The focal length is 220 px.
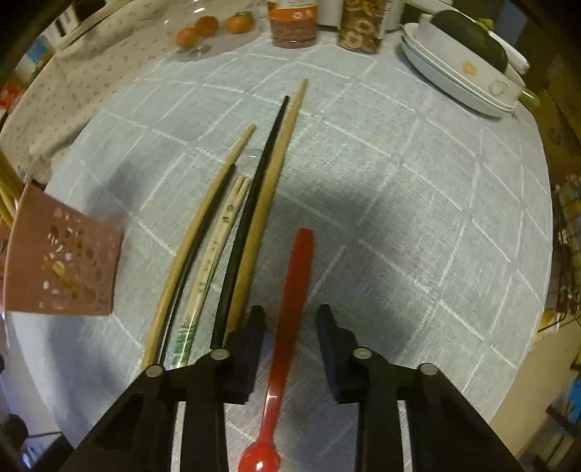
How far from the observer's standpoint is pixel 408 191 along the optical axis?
0.446 ft

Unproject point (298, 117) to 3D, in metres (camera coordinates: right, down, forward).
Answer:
(0.005, -0.107, 0.151)

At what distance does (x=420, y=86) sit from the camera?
0.159 meters

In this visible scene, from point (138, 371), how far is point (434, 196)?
252 millimetres

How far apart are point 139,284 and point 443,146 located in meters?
0.264

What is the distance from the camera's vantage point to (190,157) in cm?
14.8

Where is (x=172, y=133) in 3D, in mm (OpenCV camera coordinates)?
(-106, -107, 156)

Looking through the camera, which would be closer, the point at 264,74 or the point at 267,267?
the point at 267,267

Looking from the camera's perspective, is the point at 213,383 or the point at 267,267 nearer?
the point at 213,383

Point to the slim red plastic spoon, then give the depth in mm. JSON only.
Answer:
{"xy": [290, 309], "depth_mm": 124}

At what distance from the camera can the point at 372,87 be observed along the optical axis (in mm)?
158

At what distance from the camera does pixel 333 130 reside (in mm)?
148

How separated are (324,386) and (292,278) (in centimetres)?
6.8

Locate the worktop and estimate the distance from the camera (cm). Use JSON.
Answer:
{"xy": [399, 217], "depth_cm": 13.2}

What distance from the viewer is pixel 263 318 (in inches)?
4.32

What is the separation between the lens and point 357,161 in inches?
5.57

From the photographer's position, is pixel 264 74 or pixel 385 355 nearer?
pixel 385 355

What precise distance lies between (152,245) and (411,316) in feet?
0.583

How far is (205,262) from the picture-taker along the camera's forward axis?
12.9 cm
